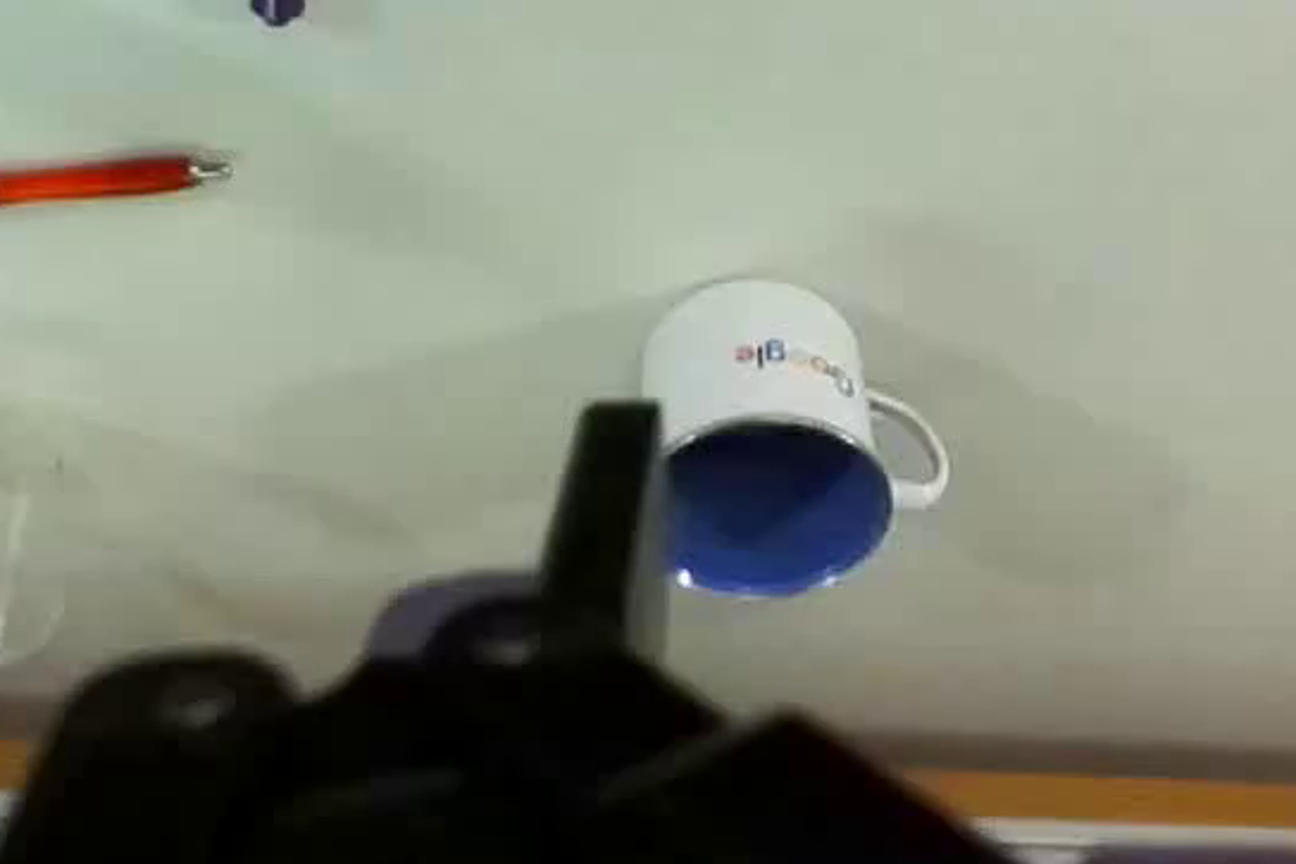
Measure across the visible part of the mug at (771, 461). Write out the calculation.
Actual span ≈ 12.3 cm
Endpoints: (660, 323), (856, 566)
Span in the image = √((856 − 660)² + (566 − 323)²) = 312 px
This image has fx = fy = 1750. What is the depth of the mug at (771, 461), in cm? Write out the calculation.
Distance from the camera = focal length × actual span / span in the image = 1750 × 12.3 / 312 = 69.0 cm
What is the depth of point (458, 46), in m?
0.615
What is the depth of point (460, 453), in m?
0.740
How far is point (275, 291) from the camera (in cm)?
67.7
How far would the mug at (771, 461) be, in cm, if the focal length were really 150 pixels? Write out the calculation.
Distance from the camera = focal length × actual span / span in the image = 150 × 12.3 / 312 = 5.9 cm
